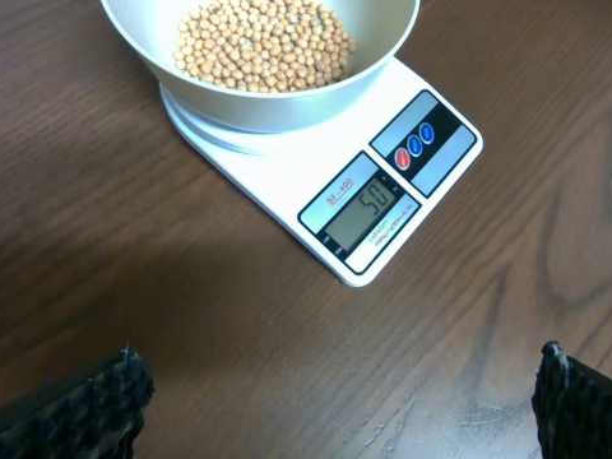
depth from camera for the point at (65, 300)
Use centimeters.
Approximately 25.9 centimeters
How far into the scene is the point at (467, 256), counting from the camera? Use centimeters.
Approximately 27.8 centimeters
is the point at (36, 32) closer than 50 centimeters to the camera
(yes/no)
Yes
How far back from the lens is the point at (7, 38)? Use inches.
Approximately 12.6 inches
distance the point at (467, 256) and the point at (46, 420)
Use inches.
Approximately 10.2 inches
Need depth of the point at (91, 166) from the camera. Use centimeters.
Approximately 28.9 centimeters
